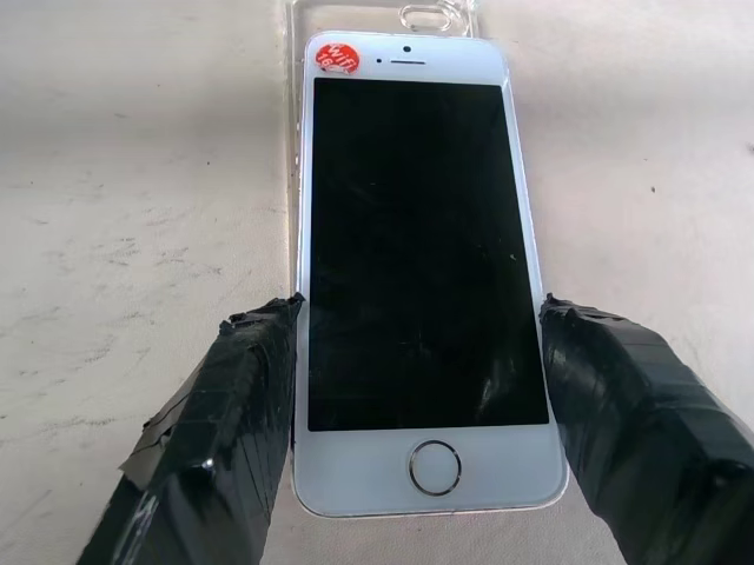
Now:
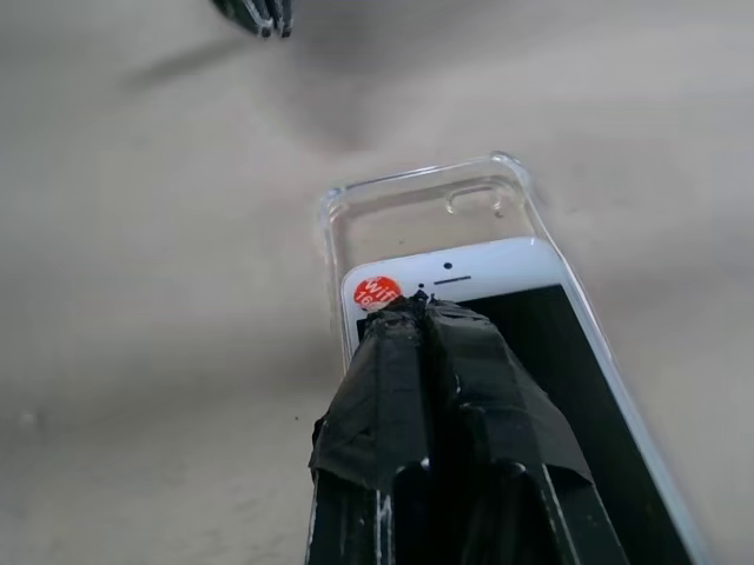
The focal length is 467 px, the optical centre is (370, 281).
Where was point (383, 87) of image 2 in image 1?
out of view
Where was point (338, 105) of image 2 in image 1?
out of view
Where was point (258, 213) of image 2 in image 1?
out of view
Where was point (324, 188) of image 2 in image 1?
out of view
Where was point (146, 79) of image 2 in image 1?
out of view
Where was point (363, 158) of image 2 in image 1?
out of view
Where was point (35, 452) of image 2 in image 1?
out of view
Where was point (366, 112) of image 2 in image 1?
out of view
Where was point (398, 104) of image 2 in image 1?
out of view
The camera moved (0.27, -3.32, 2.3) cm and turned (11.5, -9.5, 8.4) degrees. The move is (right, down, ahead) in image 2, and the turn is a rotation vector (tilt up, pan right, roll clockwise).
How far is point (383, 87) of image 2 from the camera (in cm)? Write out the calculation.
In image 1: out of view, so can't triangulate
Depth ≈ 15.5 cm
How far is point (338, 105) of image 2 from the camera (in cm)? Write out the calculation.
In image 1: out of view, so can't triangulate
Depth ≈ 15.3 cm
